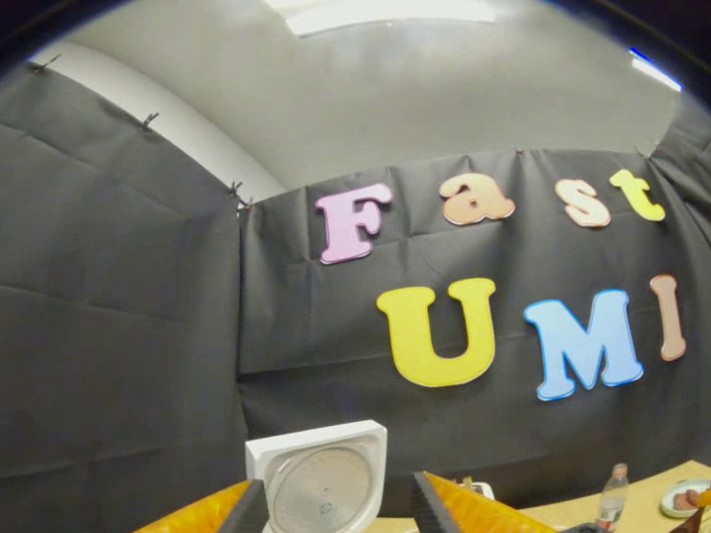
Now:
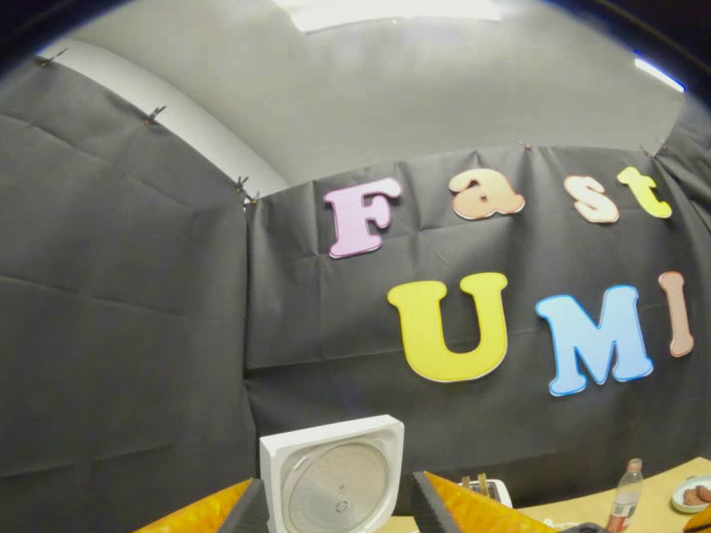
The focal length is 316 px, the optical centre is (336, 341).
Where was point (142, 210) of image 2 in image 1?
[136, 218]
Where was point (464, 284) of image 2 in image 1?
[452, 290]
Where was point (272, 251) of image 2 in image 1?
[265, 257]
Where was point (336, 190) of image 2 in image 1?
[327, 195]
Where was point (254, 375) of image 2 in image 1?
[247, 380]
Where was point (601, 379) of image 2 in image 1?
[589, 384]
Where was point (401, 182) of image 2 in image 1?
[392, 187]
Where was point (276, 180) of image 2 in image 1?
[271, 185]
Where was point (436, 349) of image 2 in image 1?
[424, 355]
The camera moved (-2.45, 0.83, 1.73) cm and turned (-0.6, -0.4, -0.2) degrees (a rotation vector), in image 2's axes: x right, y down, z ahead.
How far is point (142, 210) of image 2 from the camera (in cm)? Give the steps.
Same point in image 1: (136, 218)
Lens distortion: too large to triangulate
Depth ≈ 72.6 cm
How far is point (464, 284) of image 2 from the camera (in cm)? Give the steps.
Same point in image 1: (452, 290)
Lens distortion: too large to triangulate
Depth ≈ 88.0 cm
